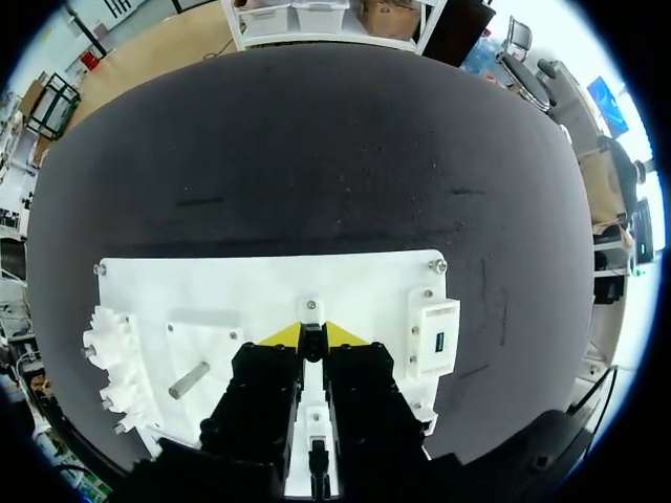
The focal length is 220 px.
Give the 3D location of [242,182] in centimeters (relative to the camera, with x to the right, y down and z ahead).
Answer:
(-5.7, -4.4, 14.5)

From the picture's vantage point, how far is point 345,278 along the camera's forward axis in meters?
0.13

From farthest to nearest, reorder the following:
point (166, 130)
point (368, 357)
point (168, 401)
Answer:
point (166, 130) → point (168, 401) → point (368, 357)

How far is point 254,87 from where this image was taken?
15.4 cm

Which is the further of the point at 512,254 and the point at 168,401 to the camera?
the point at 512,254

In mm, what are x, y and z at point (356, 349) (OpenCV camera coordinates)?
(14, 44, 86)

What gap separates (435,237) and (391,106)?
4.58 inches

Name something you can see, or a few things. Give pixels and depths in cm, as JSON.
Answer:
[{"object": "small black plug", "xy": [310, 344], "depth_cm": 9.7}]

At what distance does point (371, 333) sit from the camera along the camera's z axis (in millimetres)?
131

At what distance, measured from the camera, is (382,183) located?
14.9 cm

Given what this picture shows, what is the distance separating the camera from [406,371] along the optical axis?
129mm

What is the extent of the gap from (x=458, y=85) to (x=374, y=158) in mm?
167

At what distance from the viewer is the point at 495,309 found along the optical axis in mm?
145

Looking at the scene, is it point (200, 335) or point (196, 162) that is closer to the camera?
point (200, 335)

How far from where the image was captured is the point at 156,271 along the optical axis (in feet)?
0.42

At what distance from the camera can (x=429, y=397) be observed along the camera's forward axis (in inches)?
5.01

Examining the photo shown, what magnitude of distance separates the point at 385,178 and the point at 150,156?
0.20m

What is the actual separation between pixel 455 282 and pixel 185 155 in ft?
0.78
